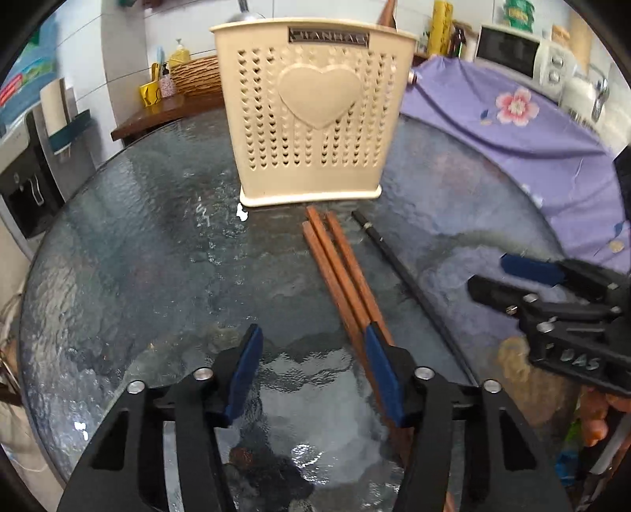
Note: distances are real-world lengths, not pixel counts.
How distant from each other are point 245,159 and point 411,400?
7.27 inches

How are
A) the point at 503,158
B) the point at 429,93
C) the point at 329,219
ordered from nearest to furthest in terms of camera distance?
the point at 329,219 < the point at 503,158 < the point at 429,93

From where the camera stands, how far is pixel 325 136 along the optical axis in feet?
0.540

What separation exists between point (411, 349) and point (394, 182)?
18.5cm

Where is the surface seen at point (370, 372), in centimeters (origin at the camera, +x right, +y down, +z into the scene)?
(3.1, 6.0, 12.4)

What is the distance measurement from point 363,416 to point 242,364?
0.233 feet

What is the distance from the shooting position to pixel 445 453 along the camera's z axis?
0.132 feet

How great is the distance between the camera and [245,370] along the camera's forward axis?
0.087 metres

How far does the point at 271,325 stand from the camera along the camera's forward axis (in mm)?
140

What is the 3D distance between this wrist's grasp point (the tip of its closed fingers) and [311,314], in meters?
0.016

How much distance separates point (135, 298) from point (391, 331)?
181 millimetres

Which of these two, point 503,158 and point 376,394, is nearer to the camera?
point 376,394

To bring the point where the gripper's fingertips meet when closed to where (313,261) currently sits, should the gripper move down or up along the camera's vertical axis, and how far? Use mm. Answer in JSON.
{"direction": "up", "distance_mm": 37}

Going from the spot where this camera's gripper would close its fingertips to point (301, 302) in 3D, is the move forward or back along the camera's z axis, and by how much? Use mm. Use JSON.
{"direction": "forward", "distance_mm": 21}

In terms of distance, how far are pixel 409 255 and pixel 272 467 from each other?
171mm

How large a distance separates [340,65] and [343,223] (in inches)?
4.94

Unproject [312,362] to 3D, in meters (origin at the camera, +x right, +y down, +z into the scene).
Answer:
(-0.001, 0.054, 0.127)

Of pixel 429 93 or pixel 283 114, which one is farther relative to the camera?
pixel 429 93

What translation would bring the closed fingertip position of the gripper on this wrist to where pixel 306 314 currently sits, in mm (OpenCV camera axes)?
(-5, -5, 15)

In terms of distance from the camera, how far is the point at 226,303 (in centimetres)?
14.8

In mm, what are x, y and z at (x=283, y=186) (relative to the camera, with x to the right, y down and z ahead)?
(-27, -67, 198)

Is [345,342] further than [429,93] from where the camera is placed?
No

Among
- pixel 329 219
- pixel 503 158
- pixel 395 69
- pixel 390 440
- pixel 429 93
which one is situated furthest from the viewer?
pixel 429 93

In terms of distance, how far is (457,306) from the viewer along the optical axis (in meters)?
0.151

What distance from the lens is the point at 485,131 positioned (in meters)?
0.513

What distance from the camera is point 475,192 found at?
25.6cm

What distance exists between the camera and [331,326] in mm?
141
